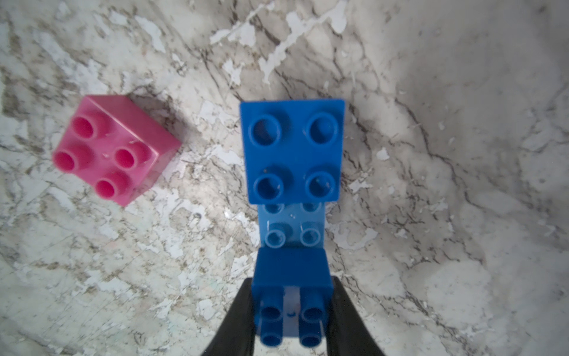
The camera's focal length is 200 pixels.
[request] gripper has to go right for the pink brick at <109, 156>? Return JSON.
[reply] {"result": false}
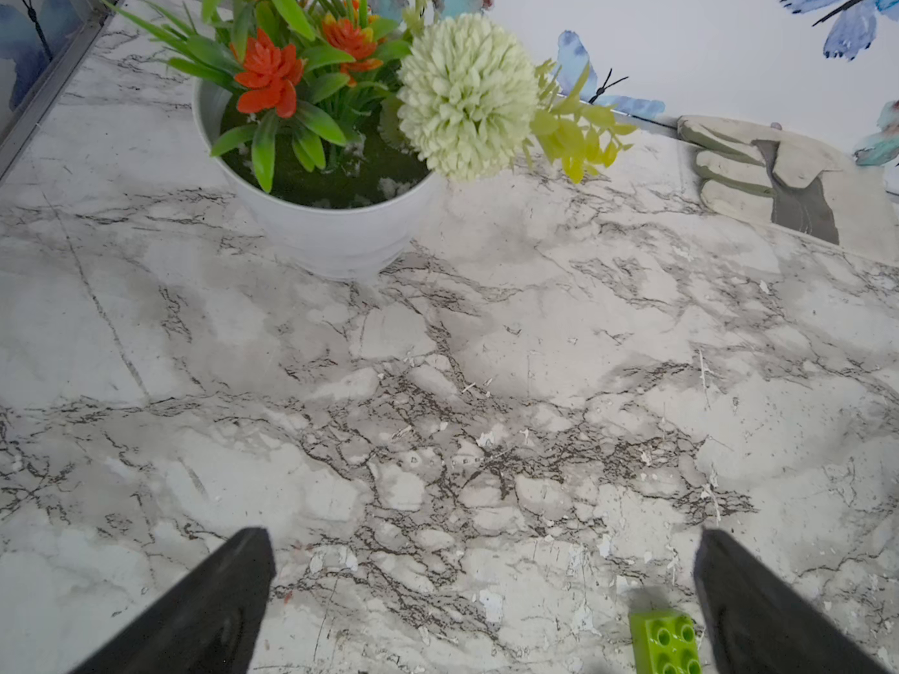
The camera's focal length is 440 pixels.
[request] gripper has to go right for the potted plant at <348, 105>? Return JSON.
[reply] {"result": false}
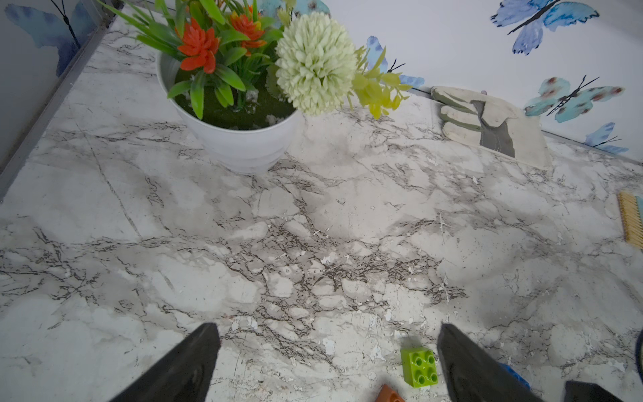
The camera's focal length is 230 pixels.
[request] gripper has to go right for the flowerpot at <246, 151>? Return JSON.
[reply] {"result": false}
